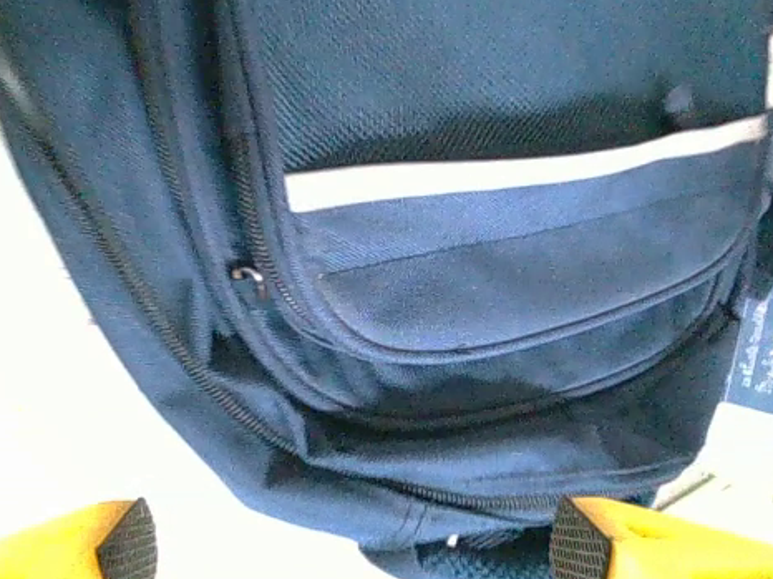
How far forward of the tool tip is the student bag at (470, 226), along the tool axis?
0.115m
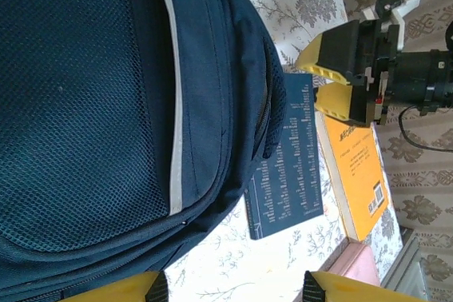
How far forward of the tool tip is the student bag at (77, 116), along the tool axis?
0.091m
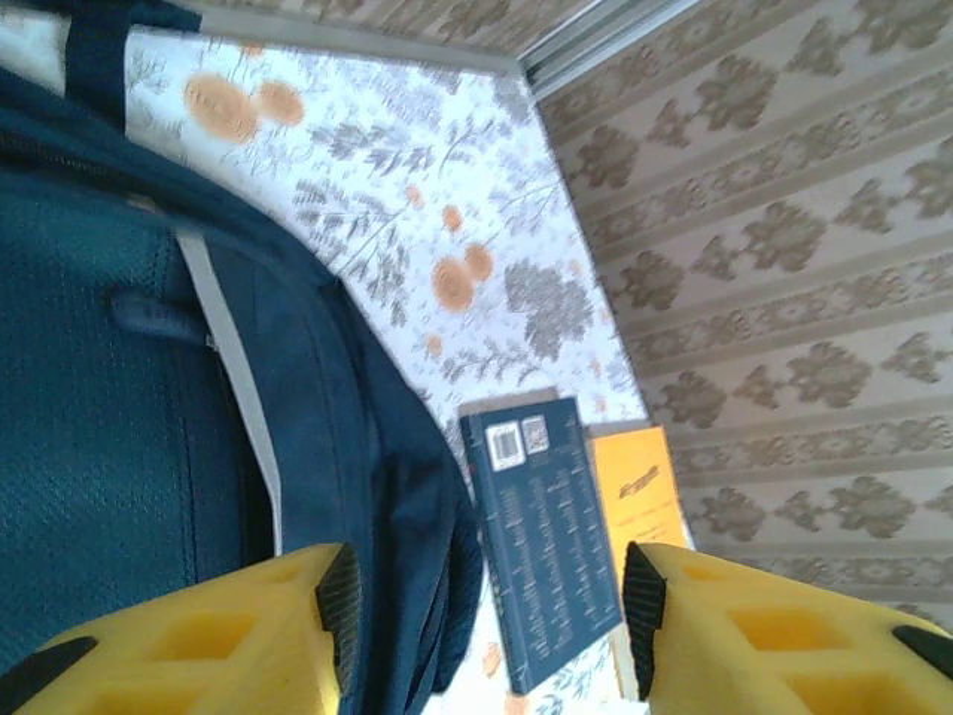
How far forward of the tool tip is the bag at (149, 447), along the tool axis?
0.091m
